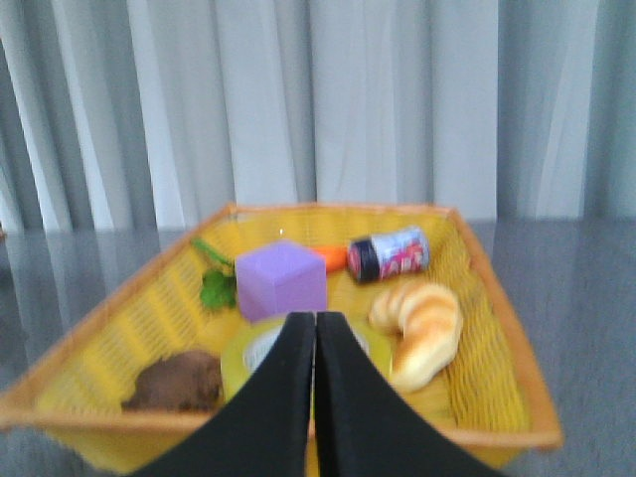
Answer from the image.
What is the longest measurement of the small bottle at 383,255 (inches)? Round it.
3 inches.
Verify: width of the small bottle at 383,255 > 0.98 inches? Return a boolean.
True
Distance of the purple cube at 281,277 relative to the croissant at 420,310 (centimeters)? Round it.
12 centimeters.
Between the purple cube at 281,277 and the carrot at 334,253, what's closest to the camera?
The purple cube.
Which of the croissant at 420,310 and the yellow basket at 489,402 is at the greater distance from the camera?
The croissant.
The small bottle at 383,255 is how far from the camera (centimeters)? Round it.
51 centimeters.
